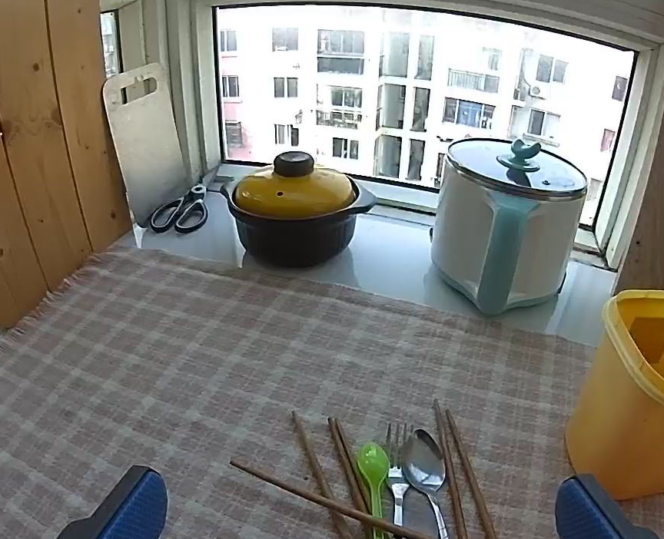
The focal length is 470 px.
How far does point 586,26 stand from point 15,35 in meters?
0.675

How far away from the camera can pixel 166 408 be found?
39.5 centimetres

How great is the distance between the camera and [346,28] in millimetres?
647

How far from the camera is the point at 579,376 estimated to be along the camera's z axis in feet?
1.397

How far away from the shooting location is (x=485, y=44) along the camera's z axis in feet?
1.927

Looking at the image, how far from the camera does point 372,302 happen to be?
52.3cm

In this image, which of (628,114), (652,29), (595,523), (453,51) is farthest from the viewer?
(453,51)

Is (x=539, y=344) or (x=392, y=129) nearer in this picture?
(x=539, y=344)

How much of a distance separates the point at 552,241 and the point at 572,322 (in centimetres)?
10.8

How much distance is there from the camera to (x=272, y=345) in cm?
46.5

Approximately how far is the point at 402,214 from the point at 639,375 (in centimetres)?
49.5

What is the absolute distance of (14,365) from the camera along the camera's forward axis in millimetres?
433

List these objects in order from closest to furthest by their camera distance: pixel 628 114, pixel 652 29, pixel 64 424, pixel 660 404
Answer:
pixel 660 404 → pixel 64 424 → pixel 652 29 → pixel 628 114

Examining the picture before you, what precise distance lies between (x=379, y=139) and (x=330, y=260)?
0.795 ft

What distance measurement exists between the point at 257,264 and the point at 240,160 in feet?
1.039

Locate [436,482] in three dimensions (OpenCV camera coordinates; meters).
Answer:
(0.078, 0.159, 0.324)

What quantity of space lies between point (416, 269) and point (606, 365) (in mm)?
317

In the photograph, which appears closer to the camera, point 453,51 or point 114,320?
point 114,320

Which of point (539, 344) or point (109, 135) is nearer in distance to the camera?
point (539, 344)

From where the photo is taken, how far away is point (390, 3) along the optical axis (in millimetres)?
589

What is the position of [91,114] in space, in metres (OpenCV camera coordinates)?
(-0.319, -0.217, 0.556)

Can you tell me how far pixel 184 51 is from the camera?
68.2cm

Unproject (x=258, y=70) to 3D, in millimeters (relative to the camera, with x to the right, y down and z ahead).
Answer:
(-122, -332, 730)
